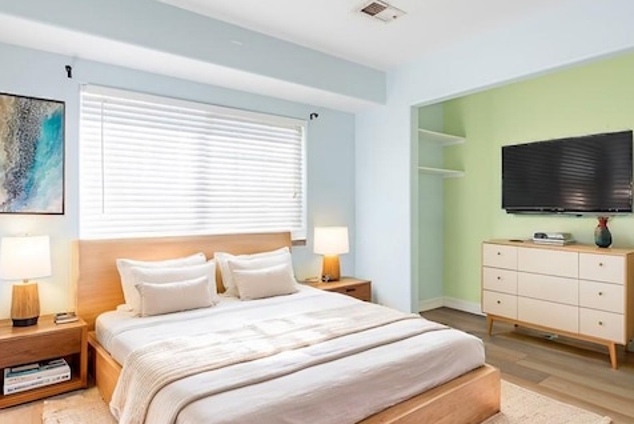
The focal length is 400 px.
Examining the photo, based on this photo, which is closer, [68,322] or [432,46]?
[68,322]

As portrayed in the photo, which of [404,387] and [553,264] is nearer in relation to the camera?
[404,387]

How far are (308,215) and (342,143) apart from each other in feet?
3.11

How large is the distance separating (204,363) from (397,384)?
0.95 m

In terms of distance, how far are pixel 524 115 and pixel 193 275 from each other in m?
3.68

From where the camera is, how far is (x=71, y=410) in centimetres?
259

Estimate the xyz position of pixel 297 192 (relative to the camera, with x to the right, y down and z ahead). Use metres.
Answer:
(-0.19, -0.21, 4.27)

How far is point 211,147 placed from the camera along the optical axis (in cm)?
373

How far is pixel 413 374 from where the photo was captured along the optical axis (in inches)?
81.1

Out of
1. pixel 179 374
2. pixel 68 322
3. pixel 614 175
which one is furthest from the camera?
pixel 614 175

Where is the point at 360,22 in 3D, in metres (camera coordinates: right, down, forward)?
(0.35, -1.50, 3.15)

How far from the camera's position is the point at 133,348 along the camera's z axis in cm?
230

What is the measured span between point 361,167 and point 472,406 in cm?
288

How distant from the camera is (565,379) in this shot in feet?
9.52

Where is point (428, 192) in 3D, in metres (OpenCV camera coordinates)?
(1.41, -0.25, 4.99)

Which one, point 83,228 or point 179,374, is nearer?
point 179,374

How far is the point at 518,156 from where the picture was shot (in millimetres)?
4164

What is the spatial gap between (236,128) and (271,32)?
0.93m

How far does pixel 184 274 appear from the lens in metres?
3.12

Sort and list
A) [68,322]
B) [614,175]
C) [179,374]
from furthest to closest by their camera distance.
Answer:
[614,175]
[68,322]
[179,374]

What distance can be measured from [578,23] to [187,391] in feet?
10.9

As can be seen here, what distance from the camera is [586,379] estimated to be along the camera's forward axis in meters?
2.88

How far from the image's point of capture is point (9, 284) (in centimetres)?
293
